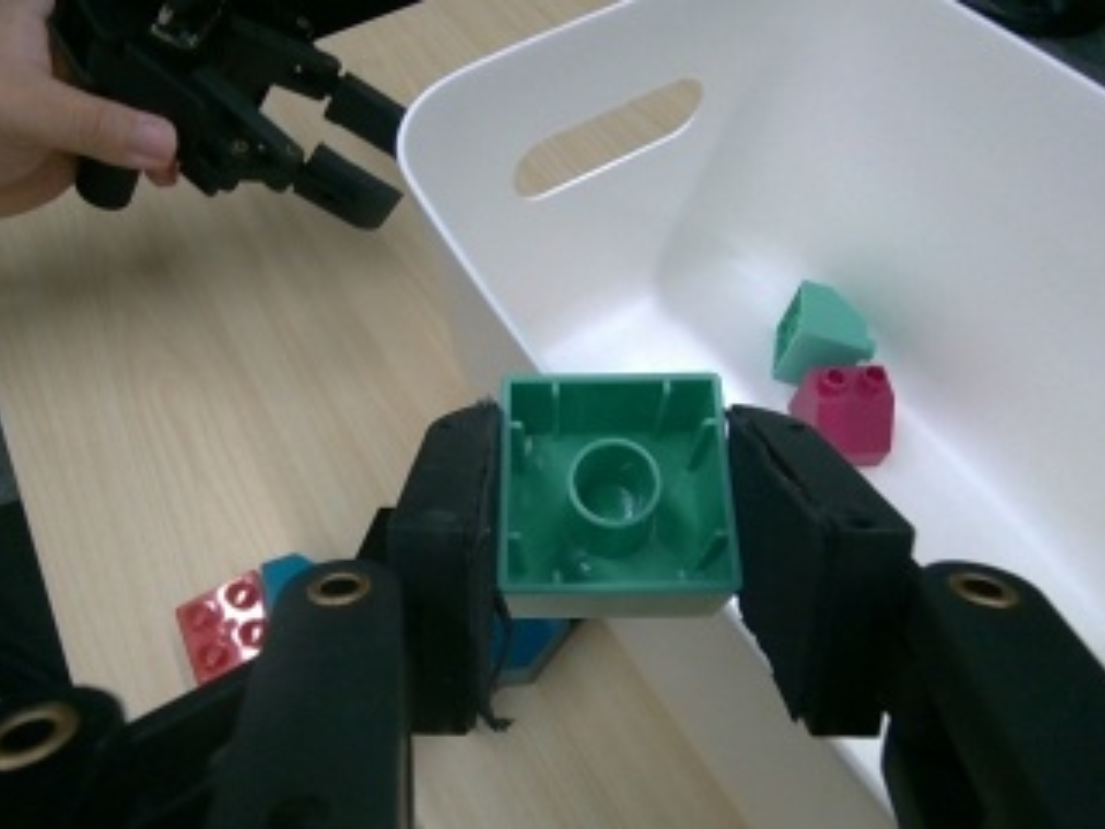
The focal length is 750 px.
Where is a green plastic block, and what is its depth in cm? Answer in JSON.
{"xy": [820, 329], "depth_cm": 30.5}
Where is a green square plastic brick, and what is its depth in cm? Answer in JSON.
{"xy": [616, 540], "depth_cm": 9.6}
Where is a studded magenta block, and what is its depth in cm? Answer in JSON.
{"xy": [840, 402], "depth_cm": 29.0}
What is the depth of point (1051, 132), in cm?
22.7
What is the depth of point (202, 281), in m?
0.38
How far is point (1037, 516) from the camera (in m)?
0.29
